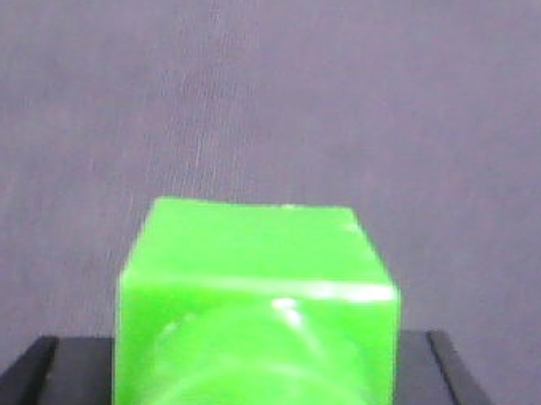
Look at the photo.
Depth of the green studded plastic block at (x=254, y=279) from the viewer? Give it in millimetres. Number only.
94
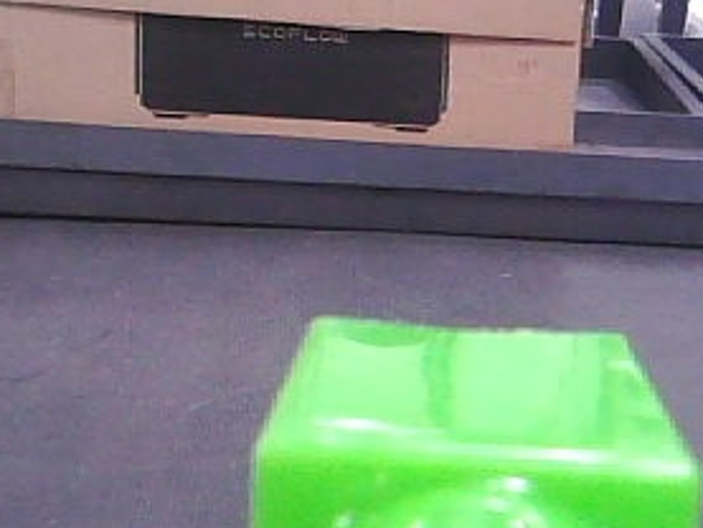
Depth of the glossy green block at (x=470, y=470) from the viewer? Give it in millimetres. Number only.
88
